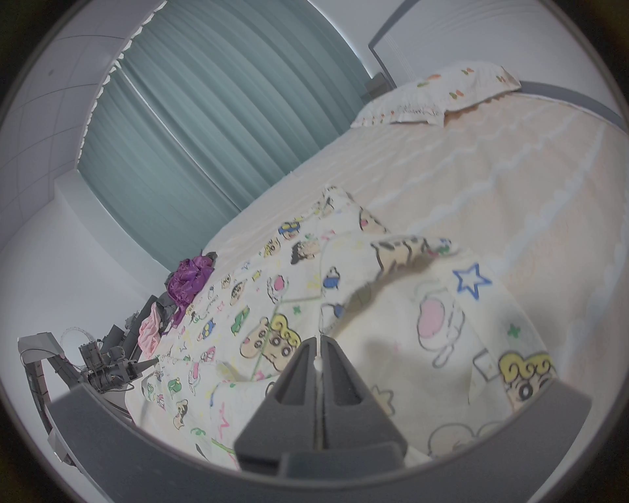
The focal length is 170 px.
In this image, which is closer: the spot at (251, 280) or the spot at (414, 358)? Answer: the spot at (414, 358)
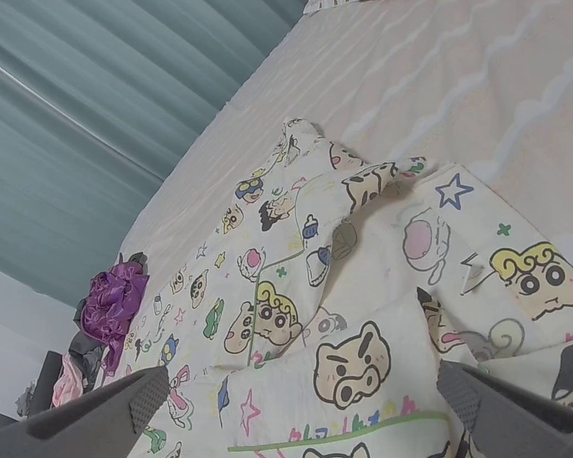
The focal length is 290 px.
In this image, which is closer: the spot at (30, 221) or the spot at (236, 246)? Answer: the spot at (236, 246)
